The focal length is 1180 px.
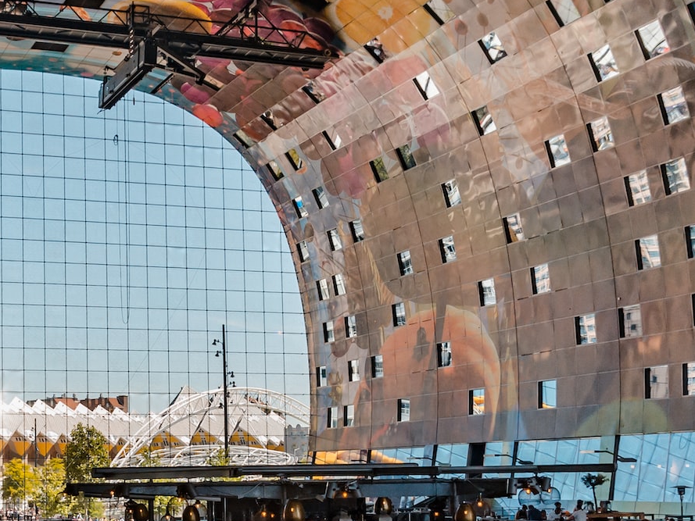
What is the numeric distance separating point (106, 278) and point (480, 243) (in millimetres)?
30631

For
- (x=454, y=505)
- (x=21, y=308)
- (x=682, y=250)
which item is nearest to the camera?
(x=454, y=505)

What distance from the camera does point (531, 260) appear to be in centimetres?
3812

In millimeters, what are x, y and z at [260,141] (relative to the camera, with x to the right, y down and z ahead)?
(-3622, -4910, 49372)

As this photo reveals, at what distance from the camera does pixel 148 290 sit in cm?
6547

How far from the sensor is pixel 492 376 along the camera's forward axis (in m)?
40.2

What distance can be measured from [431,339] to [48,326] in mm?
28537

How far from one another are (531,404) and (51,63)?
2582cm

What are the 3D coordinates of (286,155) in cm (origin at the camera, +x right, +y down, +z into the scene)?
(-251, -424, 4847)

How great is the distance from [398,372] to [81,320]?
25.7m

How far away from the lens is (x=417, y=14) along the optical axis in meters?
36.1

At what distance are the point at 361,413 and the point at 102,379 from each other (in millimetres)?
21791

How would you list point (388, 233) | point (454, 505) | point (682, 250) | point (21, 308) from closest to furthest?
point (454, 505) → point (682, 250) → point (388, 233) → point (21, 308)

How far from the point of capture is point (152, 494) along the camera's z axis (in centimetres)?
1826

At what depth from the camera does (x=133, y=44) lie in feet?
119

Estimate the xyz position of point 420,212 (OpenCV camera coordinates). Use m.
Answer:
(2.51, -1.63, 41.91)

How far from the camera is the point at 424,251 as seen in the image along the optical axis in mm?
42521

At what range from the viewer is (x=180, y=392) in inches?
2581

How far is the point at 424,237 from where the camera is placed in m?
42.2

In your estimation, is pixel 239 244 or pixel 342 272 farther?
pixel 239 244

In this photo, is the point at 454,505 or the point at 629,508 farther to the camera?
the point at 629,508

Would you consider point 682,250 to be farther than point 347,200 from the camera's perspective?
No

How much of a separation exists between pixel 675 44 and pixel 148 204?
3936cm
